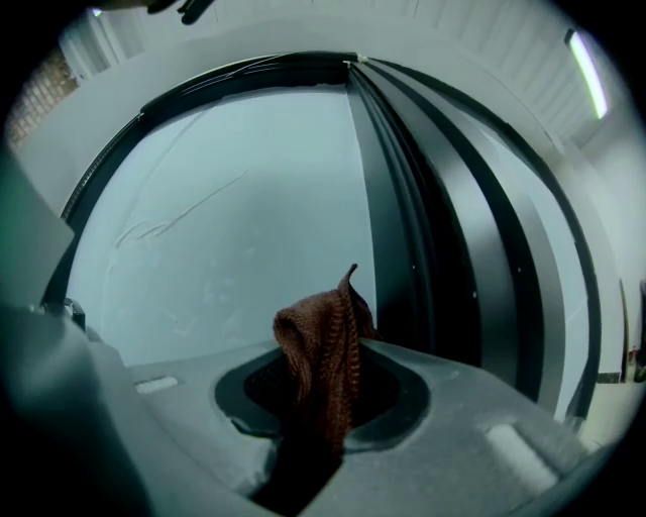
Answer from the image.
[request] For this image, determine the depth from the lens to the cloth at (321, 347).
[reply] About 7.8 centimetres
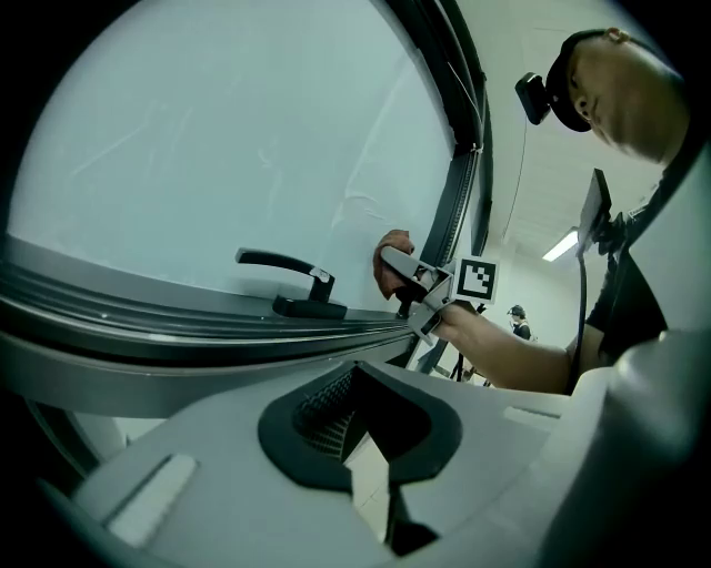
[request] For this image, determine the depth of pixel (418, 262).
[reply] About 25.4 centimetres
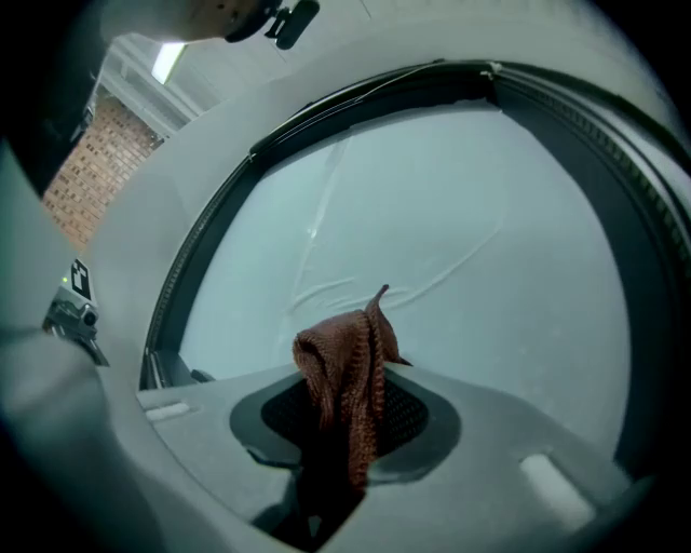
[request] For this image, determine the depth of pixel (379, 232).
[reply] About 18.8 centimetres
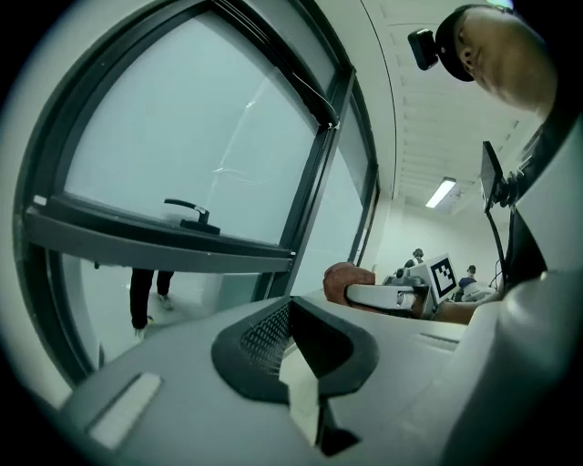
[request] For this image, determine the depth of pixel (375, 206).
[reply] About 300.0 centimetres
